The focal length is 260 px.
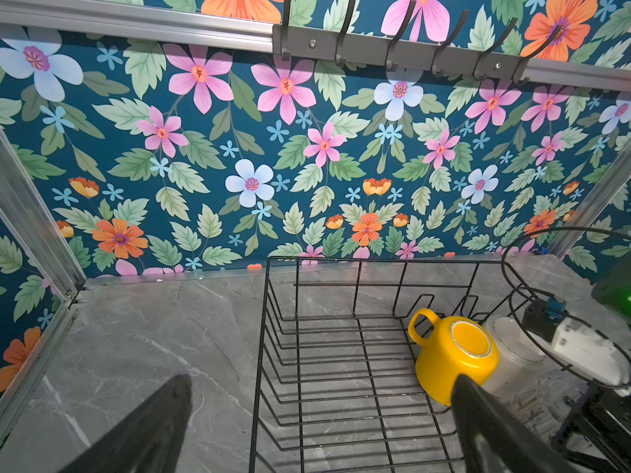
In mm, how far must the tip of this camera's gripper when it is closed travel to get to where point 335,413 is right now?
342

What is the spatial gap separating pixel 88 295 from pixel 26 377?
0.445 feet

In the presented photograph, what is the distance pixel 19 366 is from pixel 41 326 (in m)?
0.068

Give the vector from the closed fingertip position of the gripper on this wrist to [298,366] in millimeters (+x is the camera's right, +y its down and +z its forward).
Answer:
(-29, 143, 328)

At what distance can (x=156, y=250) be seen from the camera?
535 millimetres

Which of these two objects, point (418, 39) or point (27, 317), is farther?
point (27, 317)

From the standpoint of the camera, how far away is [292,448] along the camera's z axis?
1.112 ft

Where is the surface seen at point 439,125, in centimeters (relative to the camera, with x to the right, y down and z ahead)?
(23.3, -19.5, 49.1)

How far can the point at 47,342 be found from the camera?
0.445 meters

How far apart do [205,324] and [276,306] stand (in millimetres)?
127

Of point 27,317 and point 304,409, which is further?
point 27,317

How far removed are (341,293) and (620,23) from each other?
0.645 metres

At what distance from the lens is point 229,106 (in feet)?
1.362

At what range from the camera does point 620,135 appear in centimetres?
56.6

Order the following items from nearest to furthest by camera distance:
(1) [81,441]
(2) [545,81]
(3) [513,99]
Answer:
(1) [81,441] < (2) [545,81] < (3) [513,99]

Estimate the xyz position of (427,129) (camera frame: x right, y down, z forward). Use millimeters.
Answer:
(211, -188, 493)

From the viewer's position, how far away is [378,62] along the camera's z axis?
1.235 ft

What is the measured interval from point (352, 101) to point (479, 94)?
23.6cm

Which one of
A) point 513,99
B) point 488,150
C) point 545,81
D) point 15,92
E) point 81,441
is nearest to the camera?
point 81,441

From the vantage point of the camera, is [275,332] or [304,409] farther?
[275,332]

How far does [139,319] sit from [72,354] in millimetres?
91

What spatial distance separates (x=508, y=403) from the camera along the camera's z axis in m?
0.376

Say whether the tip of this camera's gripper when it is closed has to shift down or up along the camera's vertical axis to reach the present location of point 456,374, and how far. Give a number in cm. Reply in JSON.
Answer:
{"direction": "down", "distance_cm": 11.3}

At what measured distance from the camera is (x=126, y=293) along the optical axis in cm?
50.4

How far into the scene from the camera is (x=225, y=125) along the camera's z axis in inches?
16.94

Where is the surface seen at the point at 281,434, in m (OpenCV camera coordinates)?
(-0.045, 0.249, 0.353)

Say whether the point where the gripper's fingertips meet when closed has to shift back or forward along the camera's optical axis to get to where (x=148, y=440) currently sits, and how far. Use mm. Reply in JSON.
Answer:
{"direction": "back", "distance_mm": 21}
